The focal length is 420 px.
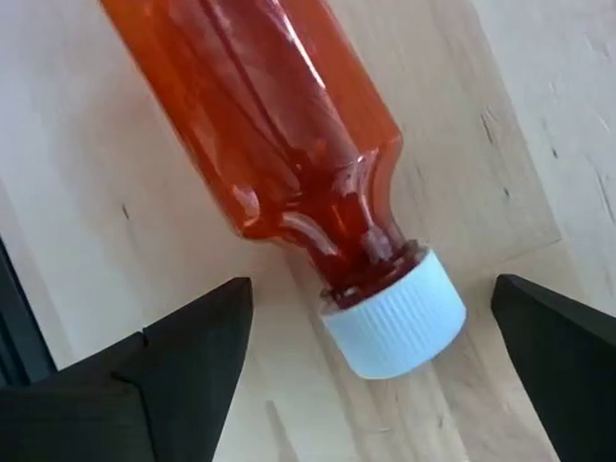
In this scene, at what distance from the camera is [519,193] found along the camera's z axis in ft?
0.35

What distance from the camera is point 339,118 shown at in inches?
3.45

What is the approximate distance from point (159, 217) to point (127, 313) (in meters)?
0.03

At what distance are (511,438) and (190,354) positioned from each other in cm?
9.2

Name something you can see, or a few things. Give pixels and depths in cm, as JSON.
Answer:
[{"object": "red bottle", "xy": [273, 141], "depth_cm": 8.6}]

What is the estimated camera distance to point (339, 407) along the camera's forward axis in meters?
0.12

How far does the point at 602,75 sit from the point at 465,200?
48 millimetres

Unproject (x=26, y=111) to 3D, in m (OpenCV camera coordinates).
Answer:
(-0.077, -0.033, 0.121)

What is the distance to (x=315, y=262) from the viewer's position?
9.6 centimetres

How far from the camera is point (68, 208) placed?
12.2 cm

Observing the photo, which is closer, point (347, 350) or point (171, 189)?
point (347, 350)

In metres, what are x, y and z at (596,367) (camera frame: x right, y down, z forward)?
(0.050, 0.024, 0.068)

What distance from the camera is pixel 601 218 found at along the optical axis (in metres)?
0.10

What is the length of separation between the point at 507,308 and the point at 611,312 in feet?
0.11

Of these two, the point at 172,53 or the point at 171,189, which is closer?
the point at 172,53

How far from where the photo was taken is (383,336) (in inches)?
3.58

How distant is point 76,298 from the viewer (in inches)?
4.86

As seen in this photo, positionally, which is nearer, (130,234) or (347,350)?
(347,350)
